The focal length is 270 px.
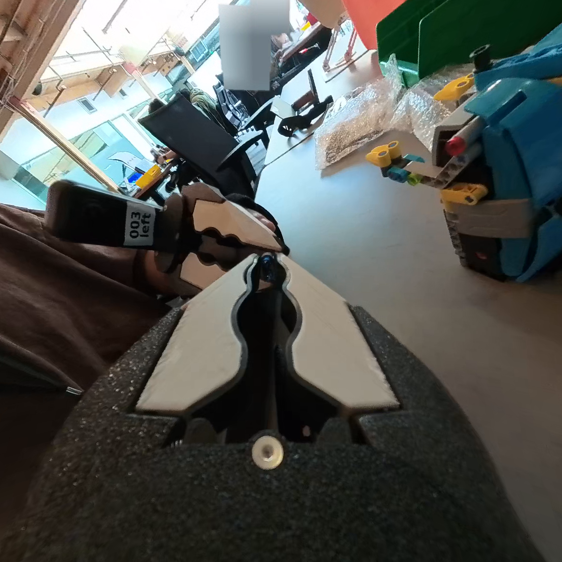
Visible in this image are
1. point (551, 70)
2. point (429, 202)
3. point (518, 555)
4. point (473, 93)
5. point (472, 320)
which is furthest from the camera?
point (429, 202)

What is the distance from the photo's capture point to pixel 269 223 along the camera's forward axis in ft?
0.794

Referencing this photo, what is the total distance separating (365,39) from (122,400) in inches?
39.92

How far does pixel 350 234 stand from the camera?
0.309 meters

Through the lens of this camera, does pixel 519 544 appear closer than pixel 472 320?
Yes

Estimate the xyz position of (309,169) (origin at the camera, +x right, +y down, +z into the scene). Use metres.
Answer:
(0.052, -0.209, 0.506)

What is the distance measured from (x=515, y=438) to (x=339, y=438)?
133mm

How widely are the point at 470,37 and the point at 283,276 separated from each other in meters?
0.430

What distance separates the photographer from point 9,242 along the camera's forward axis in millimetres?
304

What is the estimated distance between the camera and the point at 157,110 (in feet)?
3.813

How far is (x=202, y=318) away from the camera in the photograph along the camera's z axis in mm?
89

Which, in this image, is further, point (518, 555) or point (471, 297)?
point (471, 297)

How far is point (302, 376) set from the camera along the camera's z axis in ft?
0.232

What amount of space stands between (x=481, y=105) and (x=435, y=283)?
12.5 cm

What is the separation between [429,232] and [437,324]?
9.7 centimetres

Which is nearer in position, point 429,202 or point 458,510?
point 458,510

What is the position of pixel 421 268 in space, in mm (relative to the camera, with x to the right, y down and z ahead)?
(115, -9, 225)

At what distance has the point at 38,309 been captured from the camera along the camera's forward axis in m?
0.291

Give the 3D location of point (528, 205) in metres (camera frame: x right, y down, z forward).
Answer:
(0.116, -0.035, 0.131)

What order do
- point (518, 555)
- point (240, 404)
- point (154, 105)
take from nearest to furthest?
point (518, 555)
point (240, 404)
point (154, 105)

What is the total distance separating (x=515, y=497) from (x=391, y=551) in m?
0.130

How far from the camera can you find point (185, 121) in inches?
49.56

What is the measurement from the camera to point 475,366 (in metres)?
0.161
